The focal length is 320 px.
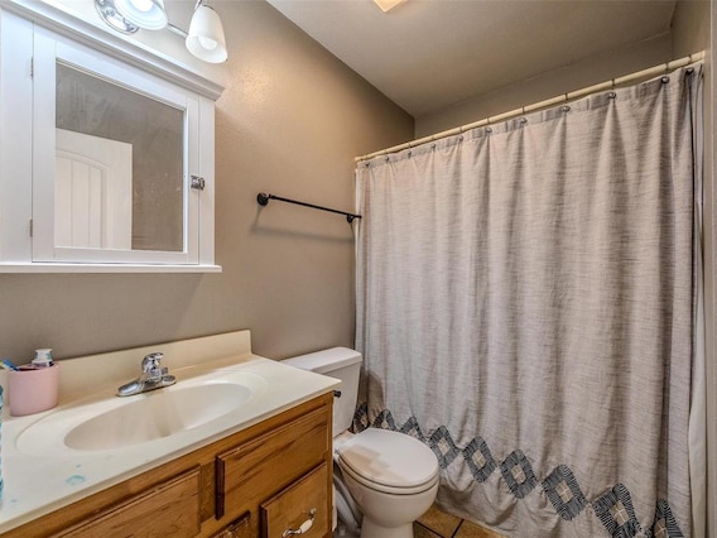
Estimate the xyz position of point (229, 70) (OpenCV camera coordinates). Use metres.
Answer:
(-0.53, -0.81, 1.30)

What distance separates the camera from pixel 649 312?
1.12 m

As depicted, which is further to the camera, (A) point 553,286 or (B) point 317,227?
(B) point 317,227

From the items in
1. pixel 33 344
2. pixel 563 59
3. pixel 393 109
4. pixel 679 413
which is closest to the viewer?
pixel 33 344

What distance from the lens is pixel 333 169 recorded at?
1783 mm

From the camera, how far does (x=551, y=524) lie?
1.31m

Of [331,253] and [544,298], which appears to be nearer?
[544,298]

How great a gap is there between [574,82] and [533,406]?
69.7 inches

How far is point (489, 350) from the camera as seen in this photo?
1.47 meters

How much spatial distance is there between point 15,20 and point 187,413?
1113 millimetres

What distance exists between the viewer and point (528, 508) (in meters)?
1.36

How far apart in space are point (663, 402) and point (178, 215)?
179cm

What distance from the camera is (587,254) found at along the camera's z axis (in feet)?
4.10

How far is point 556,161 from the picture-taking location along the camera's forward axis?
1.31 meters

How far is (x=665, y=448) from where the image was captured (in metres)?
1.12

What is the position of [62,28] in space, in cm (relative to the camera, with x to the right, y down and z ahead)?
(-77, -63, 82)

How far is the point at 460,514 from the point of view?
60.9 inches

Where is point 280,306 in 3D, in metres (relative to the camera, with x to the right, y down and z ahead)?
(-0.37, 0.18, 1.50)

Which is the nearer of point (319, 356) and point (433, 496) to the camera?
point (433, 496)

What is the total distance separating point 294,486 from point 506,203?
4.39 feet

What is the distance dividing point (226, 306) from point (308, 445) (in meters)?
0.65

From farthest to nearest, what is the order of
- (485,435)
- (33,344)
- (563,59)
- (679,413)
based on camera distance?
(563,59) > (485,435) > (679,413) > (33,344)

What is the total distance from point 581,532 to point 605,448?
0.36 metres
